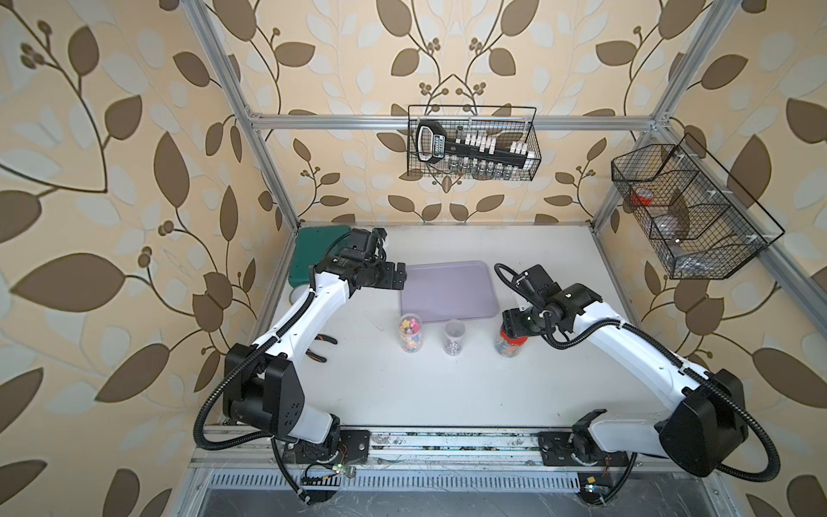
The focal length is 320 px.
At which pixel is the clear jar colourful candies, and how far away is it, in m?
(410, 325), 0.866 m
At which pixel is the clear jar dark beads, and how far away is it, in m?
(454, 332), 0.865 m
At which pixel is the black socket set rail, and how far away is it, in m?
(469, 154), 0.873 m
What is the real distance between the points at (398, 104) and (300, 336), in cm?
71.5
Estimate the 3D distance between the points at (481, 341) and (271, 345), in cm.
61.8
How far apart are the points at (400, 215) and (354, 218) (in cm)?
18.1
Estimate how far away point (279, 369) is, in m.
0.421
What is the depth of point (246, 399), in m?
0.448
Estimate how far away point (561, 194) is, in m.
1.161
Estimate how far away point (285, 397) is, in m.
0.428
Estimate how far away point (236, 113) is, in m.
0.903
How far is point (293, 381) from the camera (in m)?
0.439
